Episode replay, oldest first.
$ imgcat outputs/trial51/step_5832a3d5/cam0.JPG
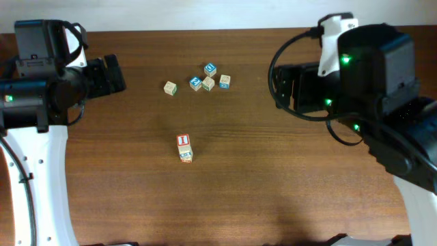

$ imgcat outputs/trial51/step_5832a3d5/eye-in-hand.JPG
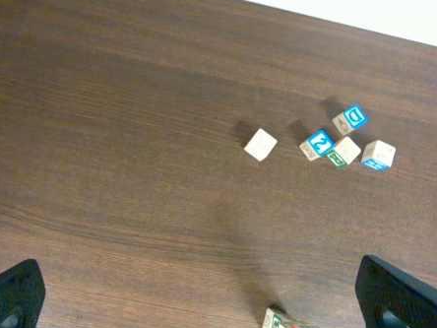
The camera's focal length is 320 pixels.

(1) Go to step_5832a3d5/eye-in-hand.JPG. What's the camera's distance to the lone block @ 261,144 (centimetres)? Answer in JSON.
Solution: {"value_cm": 44.8}
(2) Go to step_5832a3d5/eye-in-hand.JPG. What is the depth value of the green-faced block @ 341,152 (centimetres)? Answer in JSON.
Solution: {"value_cm": 46.4}
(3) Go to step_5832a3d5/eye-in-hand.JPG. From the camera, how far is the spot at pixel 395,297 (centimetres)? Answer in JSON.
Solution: {"value_cm": 8.0}
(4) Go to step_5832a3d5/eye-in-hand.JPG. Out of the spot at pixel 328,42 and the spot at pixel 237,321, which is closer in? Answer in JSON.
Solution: {"value": "spot at pixel 237,321"}
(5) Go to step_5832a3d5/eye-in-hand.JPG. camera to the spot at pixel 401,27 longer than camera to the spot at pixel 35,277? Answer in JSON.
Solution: {"value": true}
